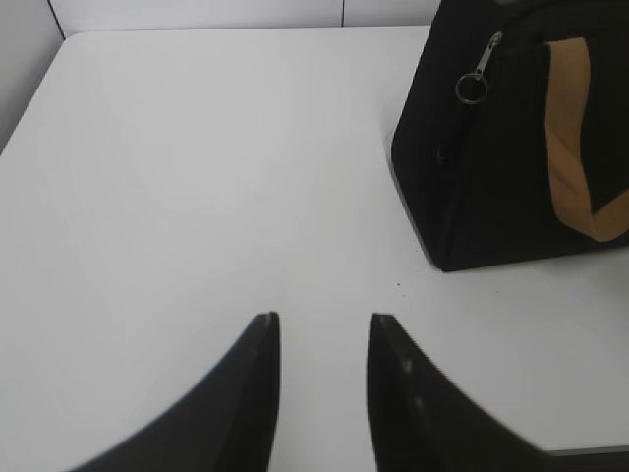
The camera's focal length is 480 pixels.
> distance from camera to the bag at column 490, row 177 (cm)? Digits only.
36.7
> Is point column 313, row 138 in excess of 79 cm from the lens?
No
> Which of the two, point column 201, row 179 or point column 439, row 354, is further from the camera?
point column 201, row 179
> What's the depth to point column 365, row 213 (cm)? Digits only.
47.1
